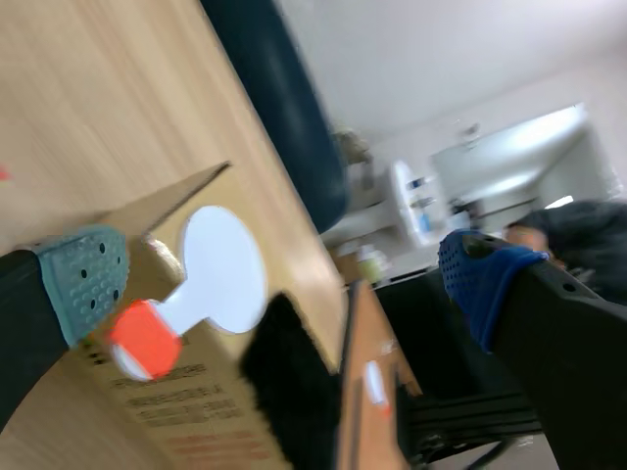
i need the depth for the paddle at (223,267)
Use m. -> 0.212
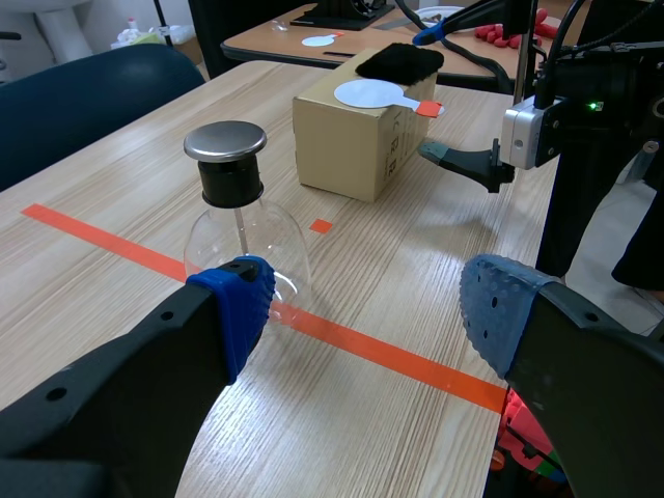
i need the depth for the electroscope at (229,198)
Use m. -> 0.255
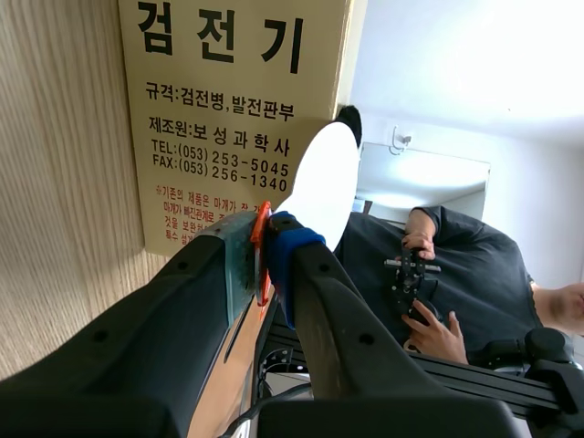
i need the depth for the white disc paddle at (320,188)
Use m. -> 0.174
